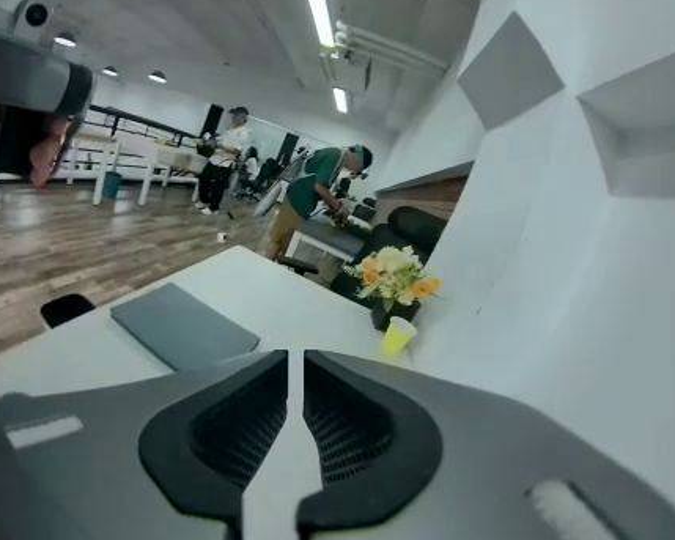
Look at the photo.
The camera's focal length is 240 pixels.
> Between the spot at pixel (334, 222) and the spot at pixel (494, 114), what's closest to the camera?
The spot at pixel (494, 114) sits closer.
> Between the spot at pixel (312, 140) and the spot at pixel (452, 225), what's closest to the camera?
The spot at pixel (452, 225) sits closer.
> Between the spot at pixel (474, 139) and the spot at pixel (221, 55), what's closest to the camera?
The spot at pixel (474, 139) sits closer.
